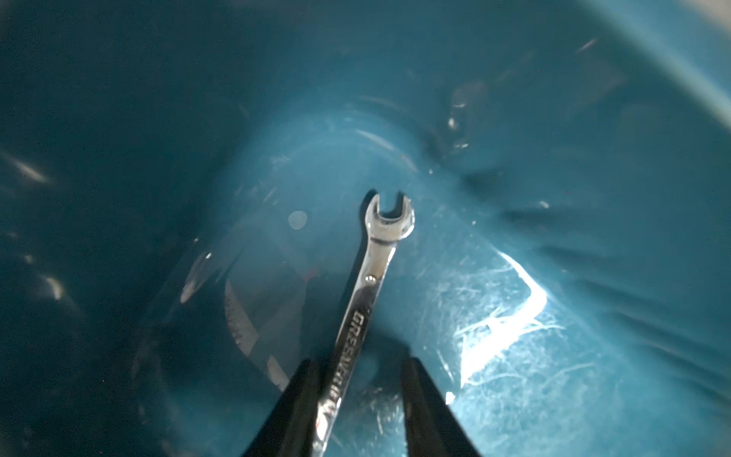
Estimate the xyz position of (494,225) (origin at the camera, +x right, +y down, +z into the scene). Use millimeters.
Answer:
(44, 0, 85)

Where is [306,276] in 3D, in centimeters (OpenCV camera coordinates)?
(-1.9, 1.7, 8.7)

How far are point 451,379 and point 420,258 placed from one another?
0.040 meters

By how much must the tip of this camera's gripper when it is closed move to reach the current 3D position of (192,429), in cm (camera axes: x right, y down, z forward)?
(-6.5, 2.4, 0.3)

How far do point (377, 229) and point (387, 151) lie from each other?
0.024 meters

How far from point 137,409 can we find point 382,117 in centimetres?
13.5

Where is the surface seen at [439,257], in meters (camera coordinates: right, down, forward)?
(0.025, 0.010, 0.085)

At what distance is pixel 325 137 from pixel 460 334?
0.251ft

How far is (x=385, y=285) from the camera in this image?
0.280 feet

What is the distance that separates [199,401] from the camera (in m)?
0.097

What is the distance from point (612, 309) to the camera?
0.279ft

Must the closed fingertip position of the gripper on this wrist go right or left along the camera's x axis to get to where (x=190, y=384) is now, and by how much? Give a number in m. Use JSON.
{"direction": "left", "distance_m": 0.066}

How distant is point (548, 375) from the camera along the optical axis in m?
0.088

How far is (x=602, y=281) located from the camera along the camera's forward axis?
83mm

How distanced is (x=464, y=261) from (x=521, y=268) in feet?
0.064

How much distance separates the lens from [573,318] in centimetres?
8.6

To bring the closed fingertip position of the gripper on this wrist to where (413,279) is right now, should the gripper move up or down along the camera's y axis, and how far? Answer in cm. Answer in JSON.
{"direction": "up", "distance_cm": 3.3}

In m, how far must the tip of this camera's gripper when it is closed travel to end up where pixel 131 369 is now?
0.087

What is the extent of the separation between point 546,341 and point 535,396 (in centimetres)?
1.9

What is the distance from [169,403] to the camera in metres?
0.098

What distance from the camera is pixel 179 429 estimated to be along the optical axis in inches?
3.87

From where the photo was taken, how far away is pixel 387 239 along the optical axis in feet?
0.276
